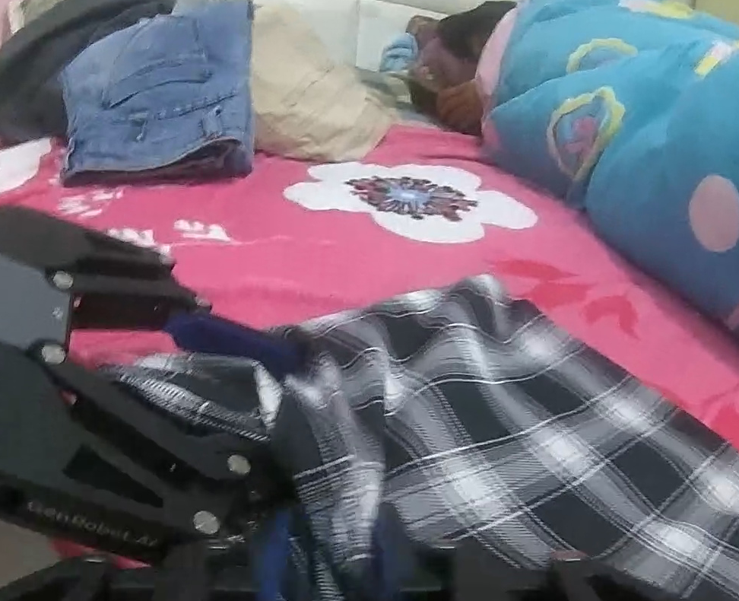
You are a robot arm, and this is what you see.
Straight-line distance, the spot at pixel <445, 41> to the bed sheet seen at <261, 243>: 85 centimeters.
Looking at the spot at pixel <1, 340> and the spot at pixel <572, 293>, what sits nearer the lens is the spot at pixel <1, 340>.
Along the camera's viewing axis, the spot at pixel <1, 533> is 15 centimeters out.
Between the bed sheet seen at <261, 243> and the spot at pixel <505, 99>, the one closer to the camera is the bed sheet seen at <261, 243>.
